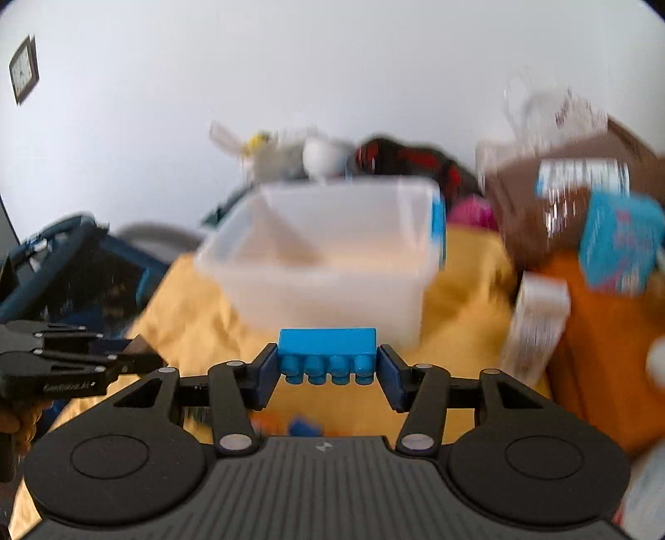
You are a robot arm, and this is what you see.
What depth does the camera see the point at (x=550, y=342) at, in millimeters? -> 233
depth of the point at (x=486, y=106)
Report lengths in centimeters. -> 50.6
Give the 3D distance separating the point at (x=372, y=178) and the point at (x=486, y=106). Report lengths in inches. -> 12.1
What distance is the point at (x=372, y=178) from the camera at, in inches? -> 20.2
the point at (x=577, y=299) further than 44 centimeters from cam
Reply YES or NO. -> NO
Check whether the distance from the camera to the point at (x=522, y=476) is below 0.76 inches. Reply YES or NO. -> NO
